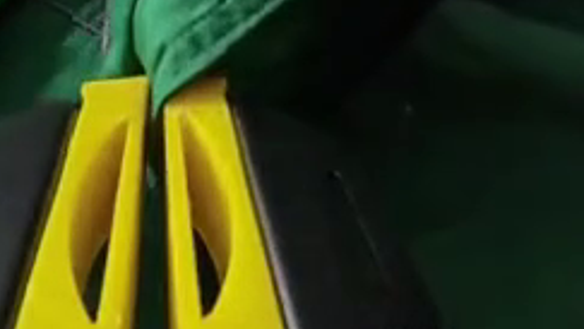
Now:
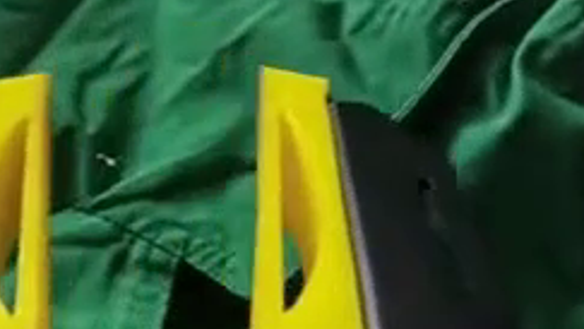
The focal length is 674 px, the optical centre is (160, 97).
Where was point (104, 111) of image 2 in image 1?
out of view
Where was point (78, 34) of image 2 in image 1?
out of view
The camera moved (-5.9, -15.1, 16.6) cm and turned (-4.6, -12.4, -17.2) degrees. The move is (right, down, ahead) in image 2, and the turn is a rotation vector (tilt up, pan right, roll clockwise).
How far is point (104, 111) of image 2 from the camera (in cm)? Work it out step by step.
Same point in image 1: out of view, so can't triangulate
Depth by eye ~ 30.9 cm
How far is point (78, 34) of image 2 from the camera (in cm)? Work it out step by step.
Same point in image 1: out of view, so can't triangulate
Depth by eye ~ 33.3 cm
